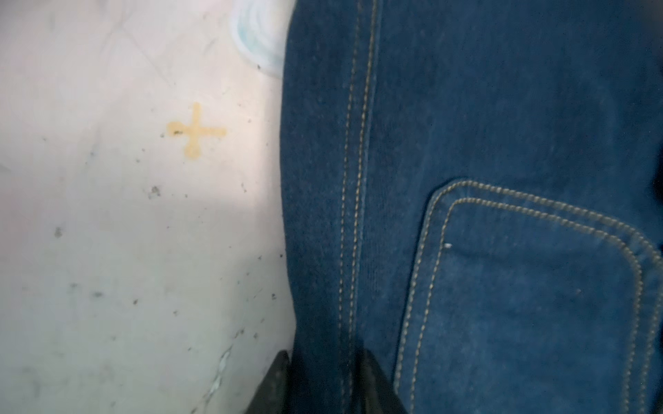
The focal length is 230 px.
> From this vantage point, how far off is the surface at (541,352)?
10.1 centimeters
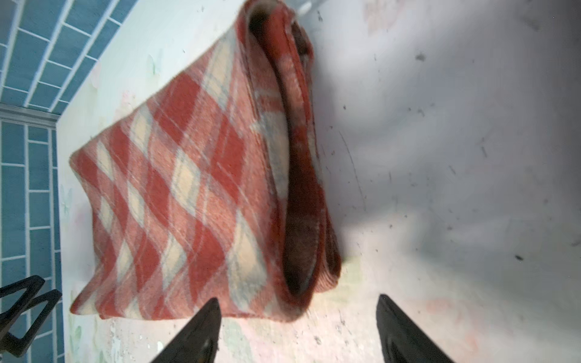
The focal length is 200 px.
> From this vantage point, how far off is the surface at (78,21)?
35.3 centimeters
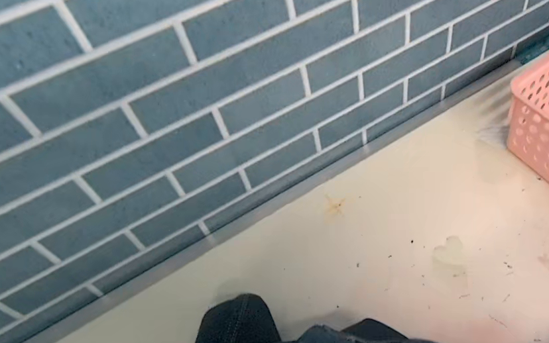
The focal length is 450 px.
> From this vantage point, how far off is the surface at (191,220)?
51.2 centimeters
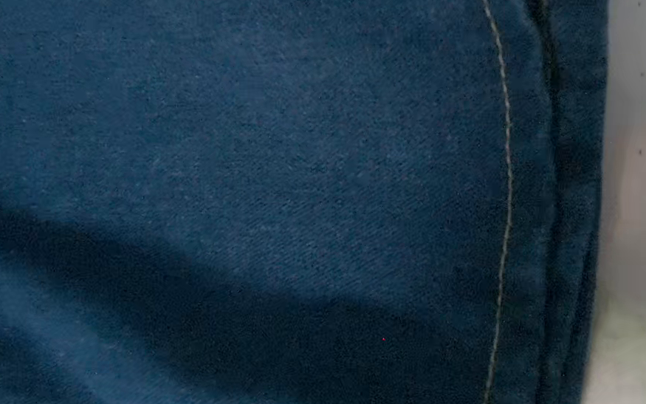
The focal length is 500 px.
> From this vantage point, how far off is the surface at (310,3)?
12.7 centimeters
